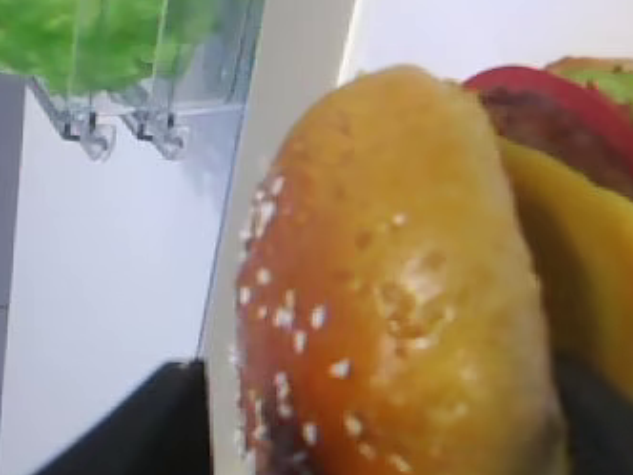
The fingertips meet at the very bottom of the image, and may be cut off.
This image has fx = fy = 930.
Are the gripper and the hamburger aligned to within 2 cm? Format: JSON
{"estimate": false}
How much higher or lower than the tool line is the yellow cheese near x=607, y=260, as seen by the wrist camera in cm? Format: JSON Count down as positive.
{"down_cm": -2.4}
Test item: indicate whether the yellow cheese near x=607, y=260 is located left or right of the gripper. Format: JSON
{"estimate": "right"}
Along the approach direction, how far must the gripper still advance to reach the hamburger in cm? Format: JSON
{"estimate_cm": 1.5}
